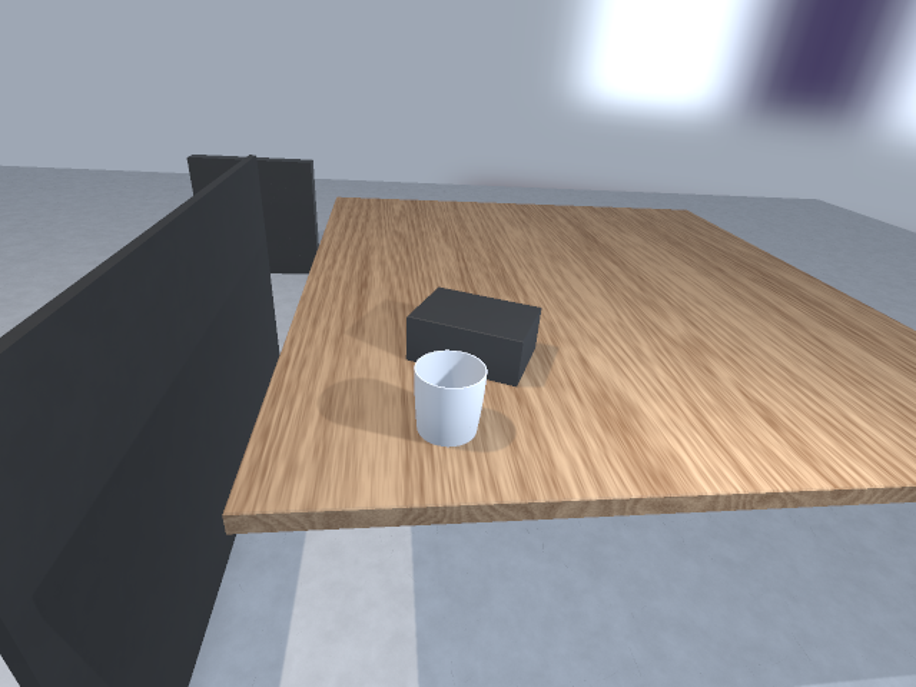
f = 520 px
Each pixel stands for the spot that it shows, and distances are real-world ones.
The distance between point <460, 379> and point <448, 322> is 10.8cm.
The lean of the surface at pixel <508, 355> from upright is 0 deg.
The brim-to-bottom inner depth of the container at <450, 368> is 8.0cm.
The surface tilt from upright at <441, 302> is 90 deg.
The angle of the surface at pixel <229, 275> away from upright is 0 deg.
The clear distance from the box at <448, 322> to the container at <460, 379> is 8.1cm.
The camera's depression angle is 29 deg.
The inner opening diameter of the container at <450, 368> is 8.0cm.
